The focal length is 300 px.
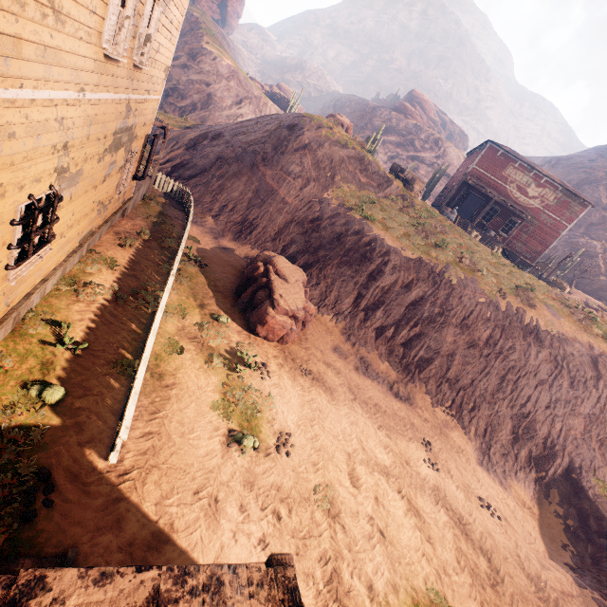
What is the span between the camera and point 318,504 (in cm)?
708

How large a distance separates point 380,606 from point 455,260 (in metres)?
15.6

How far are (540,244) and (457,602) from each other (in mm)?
29861

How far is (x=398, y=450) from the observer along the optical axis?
10.2 meters

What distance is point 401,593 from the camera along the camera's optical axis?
643 cm

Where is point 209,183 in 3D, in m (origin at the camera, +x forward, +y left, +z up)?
(19.55, 6.08, 7.73)

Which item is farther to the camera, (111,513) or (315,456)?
(315,456)

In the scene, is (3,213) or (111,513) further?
(111,513)

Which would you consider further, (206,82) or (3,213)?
(206,82)

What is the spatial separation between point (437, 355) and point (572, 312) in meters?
9.62

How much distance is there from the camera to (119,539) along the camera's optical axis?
15.9 ft

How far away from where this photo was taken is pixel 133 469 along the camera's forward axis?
5.73 m

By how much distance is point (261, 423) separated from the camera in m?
8.07

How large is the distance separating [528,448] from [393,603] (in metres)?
10.5

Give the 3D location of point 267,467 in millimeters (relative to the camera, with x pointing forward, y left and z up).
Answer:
(7176, 841, -3868)

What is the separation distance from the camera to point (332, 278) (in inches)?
632

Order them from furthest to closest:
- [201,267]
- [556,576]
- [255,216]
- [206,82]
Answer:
[206,82] → [255,216] → [201,267] → [556,576]

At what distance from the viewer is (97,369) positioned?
692 cm

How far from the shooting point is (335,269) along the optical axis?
53.1ft

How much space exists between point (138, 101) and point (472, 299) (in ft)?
52.3

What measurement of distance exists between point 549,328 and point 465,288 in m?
4.71

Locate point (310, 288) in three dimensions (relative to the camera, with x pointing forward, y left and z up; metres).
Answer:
(15.78, -0.37, 0.76)

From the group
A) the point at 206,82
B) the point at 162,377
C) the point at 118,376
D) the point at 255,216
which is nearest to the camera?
the point at 118,376
